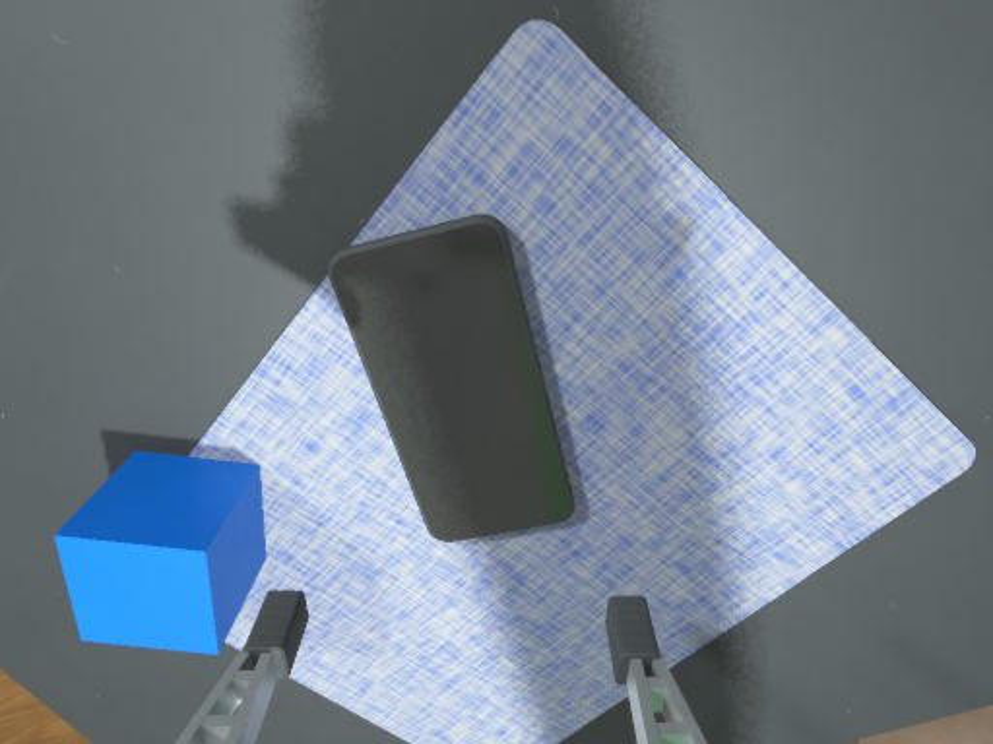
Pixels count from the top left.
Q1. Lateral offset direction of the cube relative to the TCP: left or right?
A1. left

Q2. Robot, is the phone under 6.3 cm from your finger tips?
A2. no

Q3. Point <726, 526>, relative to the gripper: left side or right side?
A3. right

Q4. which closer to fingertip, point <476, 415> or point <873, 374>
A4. point <476, 415>

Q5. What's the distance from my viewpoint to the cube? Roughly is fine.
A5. ~24 cm

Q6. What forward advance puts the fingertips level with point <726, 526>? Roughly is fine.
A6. ~12 cm

